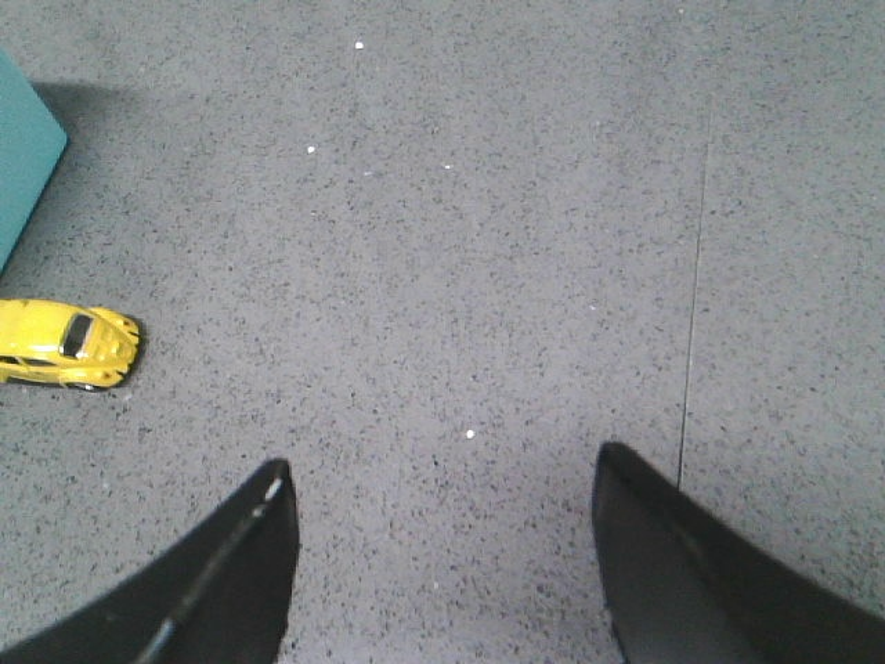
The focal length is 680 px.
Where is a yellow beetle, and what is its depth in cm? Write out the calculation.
Pixel: (53, 342)
Edge pixels: (62, 385), (71, 305)
Size in pixels = √((71 - 62)² + (385 - 305)²) = 81 px
True size ≈ 4.5 cm
Distance = focal length · true size / size in pixels = 680 · 4.5 / 81 = 37.8 cm
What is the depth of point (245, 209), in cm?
44.1
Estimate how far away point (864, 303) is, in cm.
36.1
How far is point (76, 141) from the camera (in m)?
0.486
